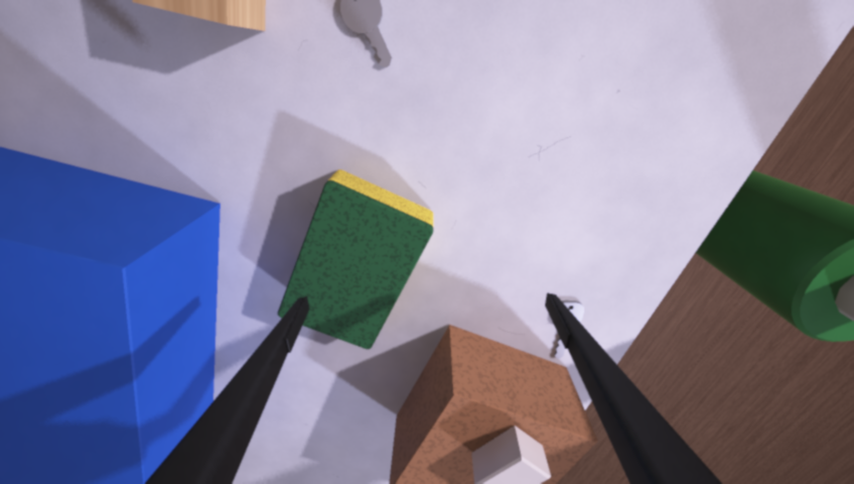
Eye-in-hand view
fingertips → the box @ (x=101, y=322)	6.4 inches
side offset from the fingertips to the box @ (x=483, y=406)	Right: 1.4 inches
lateral correction for the sponge @ (x=357, y=258)	Left
gap fingertips the block @ (x=511, y=460)	5.0 inches
the key @ (x=367, y=23) from fingertips, gripper axes	Left: 1.2 inches, up: 4.5 inches, forward: 3.5 inches
required lateral move for the point at (x=201, y=234)	Left
sideways alignment to the point at (x=234, y=262)	Left: 5.4 inches
planar TCP move to the point at (x=522, y=416)	Right: 2.4 inches, down: 4.1 inches
